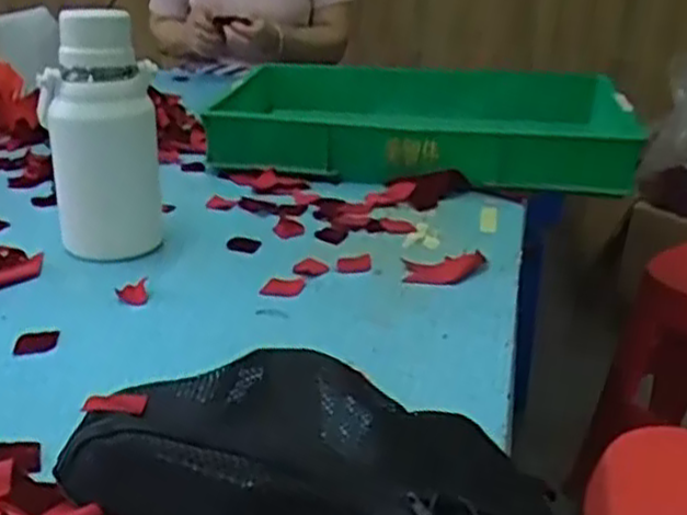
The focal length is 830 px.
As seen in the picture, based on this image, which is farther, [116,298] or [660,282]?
[660,282]

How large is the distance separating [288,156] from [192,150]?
16.8 cm

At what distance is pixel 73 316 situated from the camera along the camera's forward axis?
0.697m

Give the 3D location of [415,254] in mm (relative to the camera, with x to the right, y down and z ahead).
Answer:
(72, -3, 836)

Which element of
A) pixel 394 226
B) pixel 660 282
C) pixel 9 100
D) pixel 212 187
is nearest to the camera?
pixel 394 226

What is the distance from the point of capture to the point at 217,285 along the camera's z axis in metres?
0.771

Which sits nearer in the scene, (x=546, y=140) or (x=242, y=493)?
(x=242, y=493)

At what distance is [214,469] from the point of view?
0.424 m

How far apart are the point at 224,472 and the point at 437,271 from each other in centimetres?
42.4

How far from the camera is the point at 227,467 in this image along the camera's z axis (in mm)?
421

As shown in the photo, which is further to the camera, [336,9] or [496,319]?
[336,9]

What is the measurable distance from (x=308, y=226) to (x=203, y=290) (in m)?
0.178

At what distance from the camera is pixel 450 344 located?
0.680m

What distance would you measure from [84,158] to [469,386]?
0.414 meters

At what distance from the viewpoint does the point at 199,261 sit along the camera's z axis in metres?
0.812

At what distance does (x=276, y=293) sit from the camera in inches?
29.80

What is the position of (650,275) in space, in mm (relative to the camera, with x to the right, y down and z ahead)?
(482, 29, 1340)

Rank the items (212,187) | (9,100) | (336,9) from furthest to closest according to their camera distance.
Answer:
1. (336,9)
2. (9,100)
3. (212,187)

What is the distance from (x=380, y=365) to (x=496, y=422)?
108 mm

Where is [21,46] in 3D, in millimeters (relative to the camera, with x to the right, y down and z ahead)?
(-515, -338, 1312)

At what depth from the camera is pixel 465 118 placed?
1.266 m

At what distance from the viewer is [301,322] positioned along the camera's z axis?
691mm

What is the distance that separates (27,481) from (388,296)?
0.359 meters
